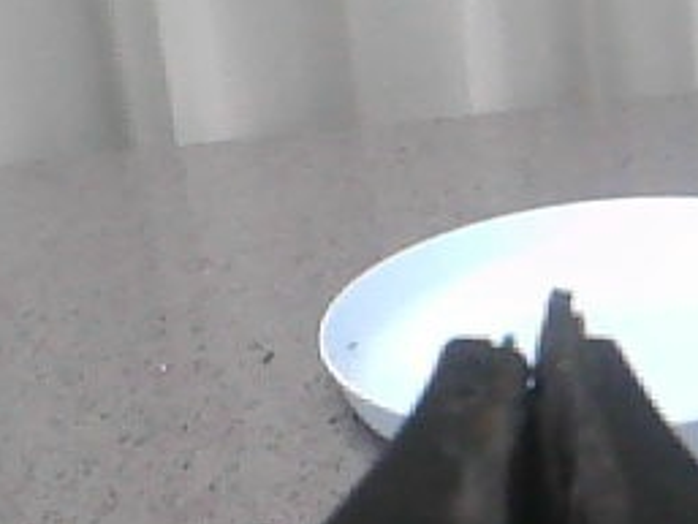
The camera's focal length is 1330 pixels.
Along the camera's viewing axis, pixel (39,161) is 808 mm out.
The estimated depth of pixel (129,408) from the camera is 454 mm.
The camera is separated from pixel (31,77) by 796 mm.
The camera is separated from pixel (387,479) by 95 mm.
From the lens, pixel (582,479) is about 92 mm away.
Pixel (449,264) has a depth from the camera of 500 mm.
Pixel (582,479) lies at a distance from pixel (31,77) of about 741 mm.
